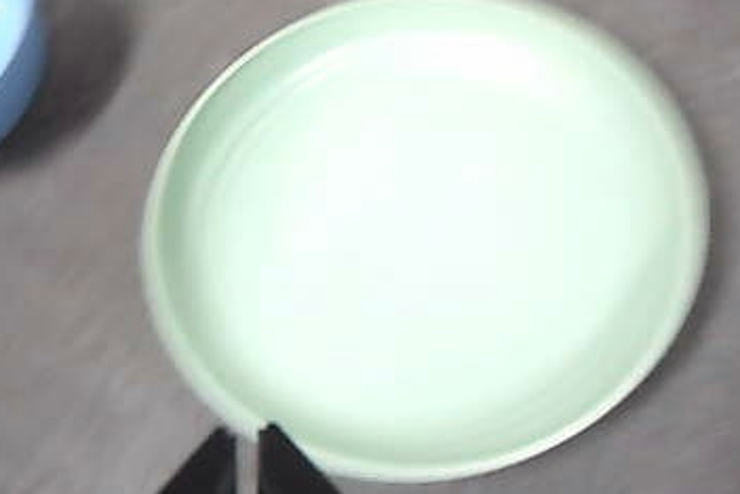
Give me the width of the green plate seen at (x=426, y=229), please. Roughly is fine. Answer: Around 20 cm, I'd say.
